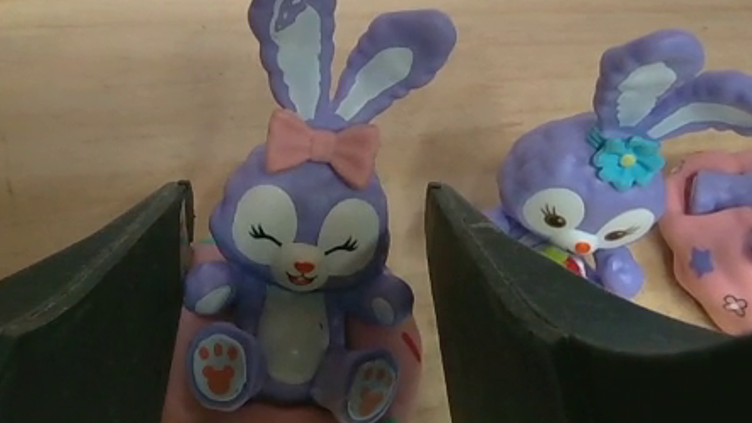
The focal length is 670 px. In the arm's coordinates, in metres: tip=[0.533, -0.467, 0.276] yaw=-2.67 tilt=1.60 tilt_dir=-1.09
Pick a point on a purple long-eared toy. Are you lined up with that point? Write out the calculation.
Purple long-eared toy: at (299, 262)
Going straight down, the gripper lands at: (307, 199)
Gap right in the picture: about -0.002 m
Gap up in the picture: about -0.025 m
Picture right, in the arm's axes = (cos(yaw), sin(yaw)) = (cos(-2.67), sin(-2.67)) = (-0.891, -0.454)
Picture up, in the arm's axes = (-sin(yaw), cos(yaw)) = (0.454, -0.891)
Move = gap right * picture right + gap up * picture up = -0.002 * (-0.891, -0.454) + (-0.025) * (0.454, -0.891) = (-0.010, 0.023) m
Target = tip + move = (0.533, -0.467) + (-0.010, 0.023) = (0.523, -0.444) m
Distance to move = sqrt((-0.010)^2 + 0.023^2) = 0.025 m
Lined up (within 0.02 m)? 0.025 >= 0.02, so no
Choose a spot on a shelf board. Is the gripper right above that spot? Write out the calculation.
Shelf board: at (95, 39)
Going straight down, the gripper lands at: (307, 199)
Gap right in the picture: about -0.065 m
Gap up in the picture: about 0.069 m
Picture right, in the arm's axes = (cos(yaw), sin(yaw)) = (cos(-2.67), sin(-2.67)) = (-0.891, -0.454)
Picture up, in the arm's axes = (-sin(yaw), cos(yaw)) = (0.454, -0.891)
Move = gap right * picture right + gap up * picture up = -0.065 * (-0.891, -0.454) + 0.069 * (0.454, -0.891) = (0.089, -0.032) m
Target = tip + move = (0.533, -0.467) + (0.089, -0.032) = (0.622, -0.499) m
Distance to move = sqrt(0.089^2 + (-0.032)^2) = 0.095 m
Lined up (within 0.02 m)? 0.095 >= 0.02, so no
